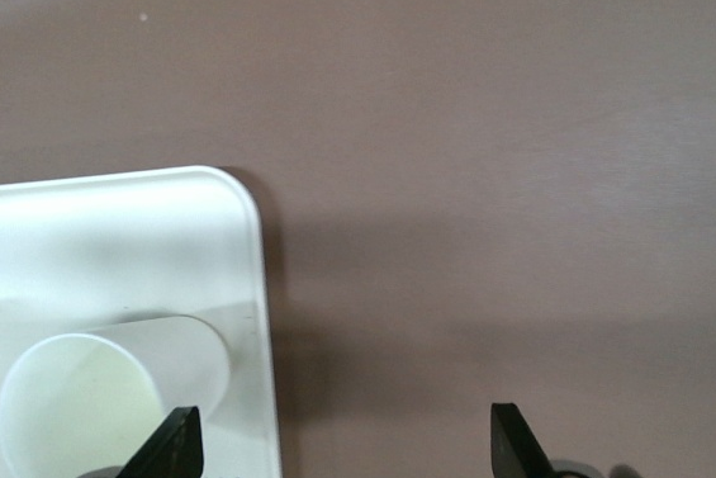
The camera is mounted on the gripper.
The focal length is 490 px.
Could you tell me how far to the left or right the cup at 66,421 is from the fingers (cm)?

Left 14.0 cm.

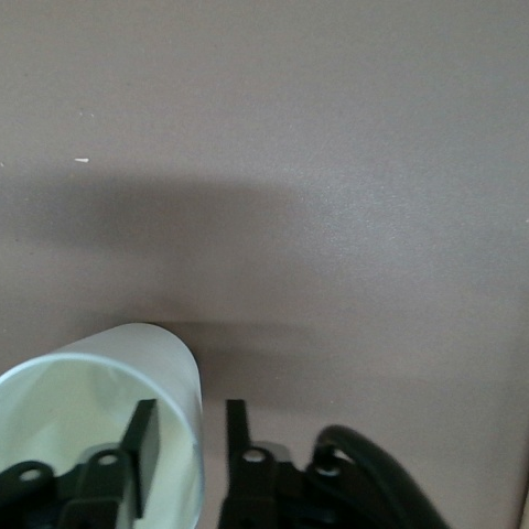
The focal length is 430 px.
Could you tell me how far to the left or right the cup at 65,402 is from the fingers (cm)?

Left 5.7 cm.

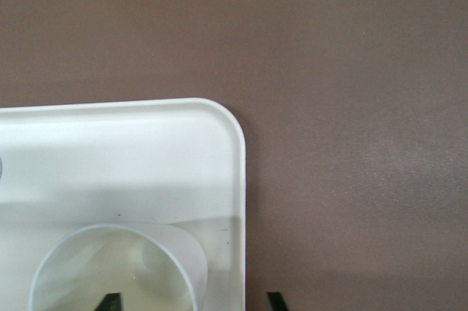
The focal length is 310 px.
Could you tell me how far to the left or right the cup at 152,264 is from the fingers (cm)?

Left 3.0 cm.

